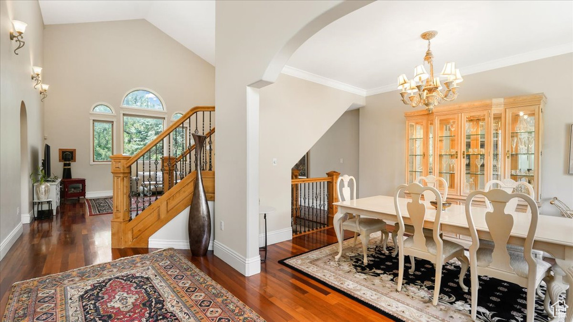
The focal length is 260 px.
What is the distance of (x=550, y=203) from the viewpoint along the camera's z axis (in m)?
3.50

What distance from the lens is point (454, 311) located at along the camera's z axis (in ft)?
7.06

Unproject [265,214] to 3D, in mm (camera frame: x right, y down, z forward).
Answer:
(-274, 705, 3453)

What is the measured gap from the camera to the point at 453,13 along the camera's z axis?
8.83 ft

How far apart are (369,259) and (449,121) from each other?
2.65 metres

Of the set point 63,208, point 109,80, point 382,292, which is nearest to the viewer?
point 382,292

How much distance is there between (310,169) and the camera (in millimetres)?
7316

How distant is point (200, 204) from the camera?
346 cm

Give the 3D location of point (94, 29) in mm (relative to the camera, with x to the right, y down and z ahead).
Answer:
(-5538, -3781, 7625)

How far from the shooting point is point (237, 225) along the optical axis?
2994mm

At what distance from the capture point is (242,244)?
290cm

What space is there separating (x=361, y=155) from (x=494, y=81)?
258cm

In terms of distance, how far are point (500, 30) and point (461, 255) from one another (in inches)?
102

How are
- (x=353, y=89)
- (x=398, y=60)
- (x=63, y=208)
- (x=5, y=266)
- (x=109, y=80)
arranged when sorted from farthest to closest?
(x=109, y=80) > (x=63, y=208) > (x=353, y=89) > (x=398, y=60) > (x=5, y=266)

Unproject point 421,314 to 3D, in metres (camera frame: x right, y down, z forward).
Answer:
(1.07, 1.22, 2.11)

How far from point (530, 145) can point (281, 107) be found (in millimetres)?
3454

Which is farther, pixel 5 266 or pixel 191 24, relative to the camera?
pixel 191 24

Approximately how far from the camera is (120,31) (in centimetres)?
794

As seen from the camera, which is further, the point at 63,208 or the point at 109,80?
the point at 109,80

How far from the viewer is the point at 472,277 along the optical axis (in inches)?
82.2

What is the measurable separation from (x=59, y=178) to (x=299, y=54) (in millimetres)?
7272

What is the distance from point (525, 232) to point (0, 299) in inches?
171

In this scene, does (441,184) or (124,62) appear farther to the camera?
(124,62)
